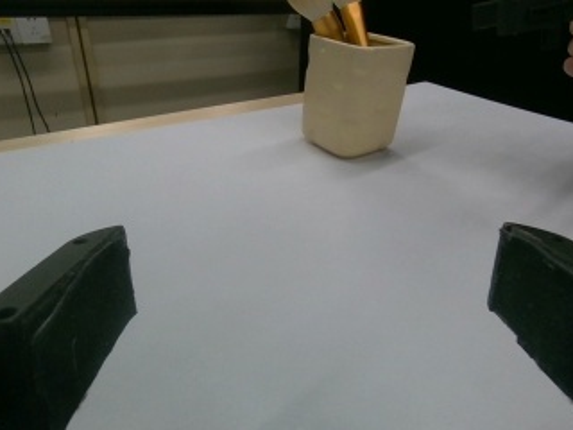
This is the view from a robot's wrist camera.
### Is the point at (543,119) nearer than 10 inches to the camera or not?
Nope

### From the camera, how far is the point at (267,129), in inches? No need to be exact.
Somewhere near 18 inches.

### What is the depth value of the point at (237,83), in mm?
Roughly 1716 millimetres from the viewpoint.

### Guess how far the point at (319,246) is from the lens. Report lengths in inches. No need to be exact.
Its depth is about 11 inches.

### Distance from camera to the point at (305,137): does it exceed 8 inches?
Yep

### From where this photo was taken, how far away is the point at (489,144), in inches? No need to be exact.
About 18 inches.

